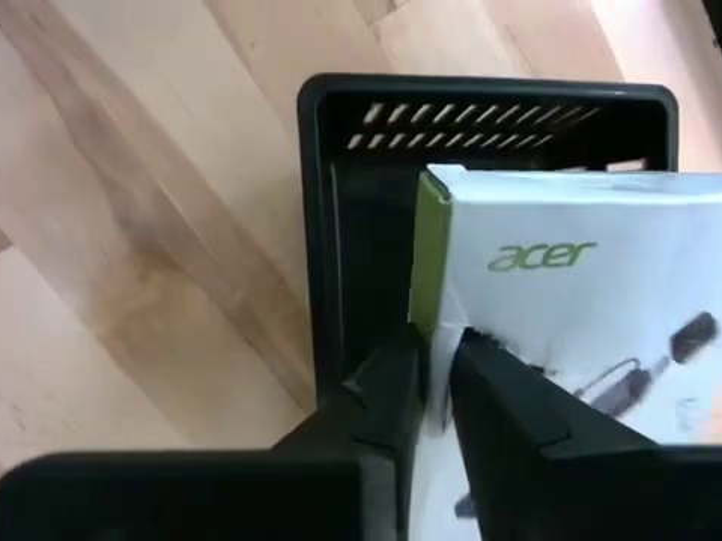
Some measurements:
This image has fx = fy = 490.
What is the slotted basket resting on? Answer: The basket is resting on a wood-patterned surface.
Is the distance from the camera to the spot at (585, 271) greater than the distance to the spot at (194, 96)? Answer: No
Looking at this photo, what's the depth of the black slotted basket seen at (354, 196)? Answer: 176 mm
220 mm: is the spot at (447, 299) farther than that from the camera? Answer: No
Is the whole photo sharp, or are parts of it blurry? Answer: Parts of it are blurry, including the gripper fingers in the foreground.
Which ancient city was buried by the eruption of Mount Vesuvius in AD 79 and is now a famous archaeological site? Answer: The Roman city of Pompeii was buried by the eruption.
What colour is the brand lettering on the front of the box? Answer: Green
